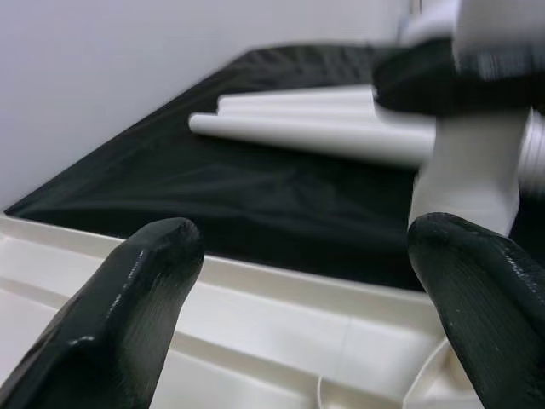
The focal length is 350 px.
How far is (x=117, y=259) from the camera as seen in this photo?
0.070 m

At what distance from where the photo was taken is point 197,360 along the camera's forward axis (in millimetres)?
216

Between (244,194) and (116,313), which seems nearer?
(116,313)

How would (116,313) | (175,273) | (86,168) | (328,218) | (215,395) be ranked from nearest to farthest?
(116,313) → (175,273) → (215,395) → (328,218) → (86,168)

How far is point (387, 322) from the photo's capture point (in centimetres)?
21.1

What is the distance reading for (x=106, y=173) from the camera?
19.76 inches

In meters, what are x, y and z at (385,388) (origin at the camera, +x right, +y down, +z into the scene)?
(0.056, 0.095, 0.180)

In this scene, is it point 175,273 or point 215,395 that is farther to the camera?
point 215,395

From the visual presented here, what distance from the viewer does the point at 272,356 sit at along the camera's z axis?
206 millimetres

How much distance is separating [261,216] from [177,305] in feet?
0.786

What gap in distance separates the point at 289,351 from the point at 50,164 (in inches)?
17.11

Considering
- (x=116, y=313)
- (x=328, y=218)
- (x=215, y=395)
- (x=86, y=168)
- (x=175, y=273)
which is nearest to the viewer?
(x=116, y=313)

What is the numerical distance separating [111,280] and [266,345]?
167 mm

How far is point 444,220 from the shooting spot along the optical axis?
8.9 centimetres

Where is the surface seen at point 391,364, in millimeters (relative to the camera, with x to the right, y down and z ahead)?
(61, 86, 188)

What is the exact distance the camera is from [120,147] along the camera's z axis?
54.3 cm

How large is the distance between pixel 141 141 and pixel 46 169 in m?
0.141

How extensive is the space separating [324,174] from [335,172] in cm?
1.2

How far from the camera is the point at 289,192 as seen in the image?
0.340 m

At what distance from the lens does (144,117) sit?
23.20 inches

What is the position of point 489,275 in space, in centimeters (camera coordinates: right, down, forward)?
(4.1, 1.4, 6.7)

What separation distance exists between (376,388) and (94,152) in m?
0.501
